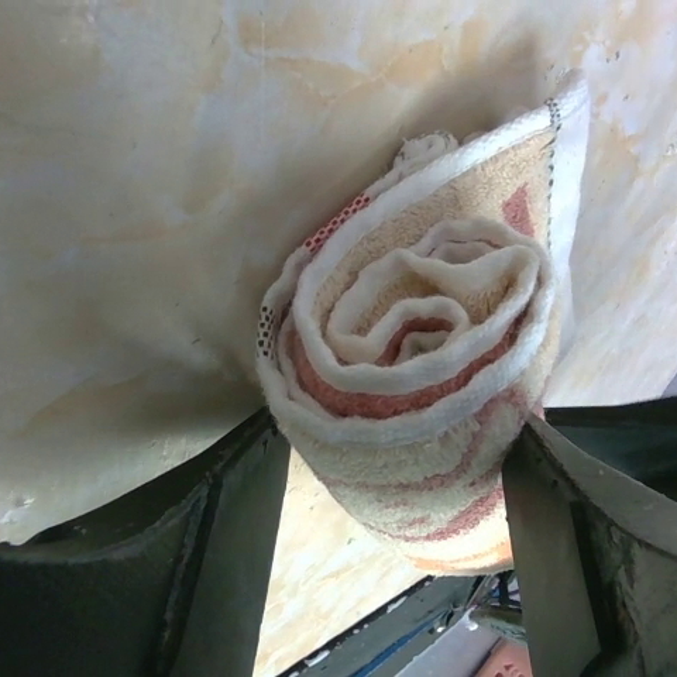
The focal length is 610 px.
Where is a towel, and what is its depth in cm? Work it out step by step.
Pixel: (415, 313)
Edges: (283, 272), (558, 337)
Apparent span = √((558 - 283)² + (337 - 272)²) = 283 px
True span ≈ 5.7 cm
Depth = focal length × true span / apparent span = 610 × 5.7 / 283 = 12.3 cm
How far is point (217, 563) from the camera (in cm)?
9.0
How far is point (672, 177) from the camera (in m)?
0.27
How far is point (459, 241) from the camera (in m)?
0.13
